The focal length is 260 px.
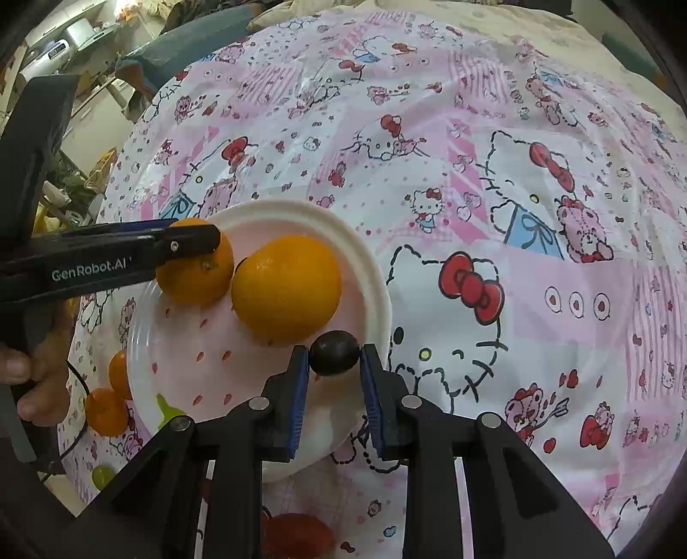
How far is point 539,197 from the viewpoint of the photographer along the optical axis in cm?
15.0

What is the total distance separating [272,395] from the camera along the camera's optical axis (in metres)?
0.082

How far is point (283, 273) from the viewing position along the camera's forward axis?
0.434 feet

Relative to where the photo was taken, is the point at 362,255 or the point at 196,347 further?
the point at 196,347

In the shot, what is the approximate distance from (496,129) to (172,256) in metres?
0.291

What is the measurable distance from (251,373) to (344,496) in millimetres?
98

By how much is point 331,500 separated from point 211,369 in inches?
4.70

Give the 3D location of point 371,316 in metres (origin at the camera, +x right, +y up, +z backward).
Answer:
(0.021, -0.016, -0.143)

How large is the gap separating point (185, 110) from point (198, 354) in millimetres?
391

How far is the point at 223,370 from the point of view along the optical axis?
0.167 meters

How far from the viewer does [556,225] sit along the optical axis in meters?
0.137

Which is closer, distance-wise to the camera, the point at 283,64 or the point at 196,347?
the point at 196,347

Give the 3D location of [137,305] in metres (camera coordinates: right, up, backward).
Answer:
(-0.163, -0.016, -0.177)

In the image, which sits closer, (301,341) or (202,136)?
(301,341)

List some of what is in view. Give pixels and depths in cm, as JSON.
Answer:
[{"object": "pink cartoon-print cloth", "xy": [515, 193], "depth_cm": 15.8}, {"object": "small dark round berry-like fruit", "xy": [334, 353], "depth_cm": 11.1}]

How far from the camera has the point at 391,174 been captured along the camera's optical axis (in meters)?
0.194

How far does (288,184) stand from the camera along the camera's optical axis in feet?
0.689

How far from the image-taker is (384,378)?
0.090 metres
